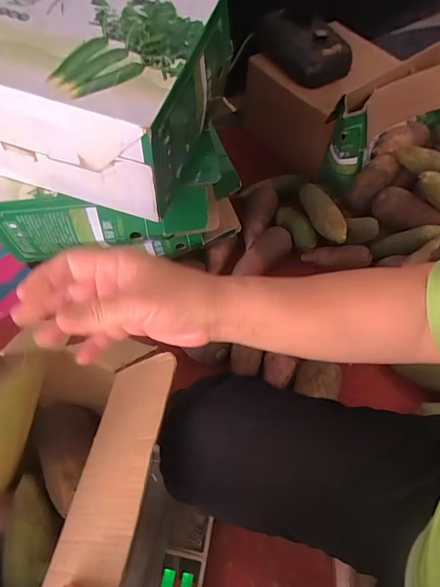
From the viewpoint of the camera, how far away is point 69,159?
1.668ft

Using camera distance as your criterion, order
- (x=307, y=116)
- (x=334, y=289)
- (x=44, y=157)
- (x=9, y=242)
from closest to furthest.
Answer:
(x=334, y=289) < (x=44, y=157) < (x=9, y=242) < (x=307, y=116)

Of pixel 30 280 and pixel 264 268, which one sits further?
pixel 264 268

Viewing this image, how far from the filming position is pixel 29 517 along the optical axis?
374 millimetres

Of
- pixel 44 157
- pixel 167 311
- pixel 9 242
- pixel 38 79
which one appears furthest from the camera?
pixel 9 242

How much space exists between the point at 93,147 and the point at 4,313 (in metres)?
0.529

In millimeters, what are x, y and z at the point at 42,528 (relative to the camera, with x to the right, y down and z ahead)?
(-192, 254, 371)

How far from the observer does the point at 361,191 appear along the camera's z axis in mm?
949

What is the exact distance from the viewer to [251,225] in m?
1.022

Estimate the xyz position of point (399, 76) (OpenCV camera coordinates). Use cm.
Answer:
(42.1, -48.8, 103.4)

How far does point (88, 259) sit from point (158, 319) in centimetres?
6.9

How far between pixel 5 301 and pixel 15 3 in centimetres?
52.3

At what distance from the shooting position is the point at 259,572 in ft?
1.834

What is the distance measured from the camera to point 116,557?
0.218 meters

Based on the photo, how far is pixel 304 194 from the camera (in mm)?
1036

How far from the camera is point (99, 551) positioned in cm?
23.0

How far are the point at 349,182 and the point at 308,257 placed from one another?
0.686ft

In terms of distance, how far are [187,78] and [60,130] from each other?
0.161 m

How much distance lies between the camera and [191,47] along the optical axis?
1.677 ft

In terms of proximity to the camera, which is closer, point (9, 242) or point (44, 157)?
point (44, 157)

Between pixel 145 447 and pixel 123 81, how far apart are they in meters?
0.406

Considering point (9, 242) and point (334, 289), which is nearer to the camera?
point (334, 289)

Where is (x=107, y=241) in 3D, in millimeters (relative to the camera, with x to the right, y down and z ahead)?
(-178, -73, 634)
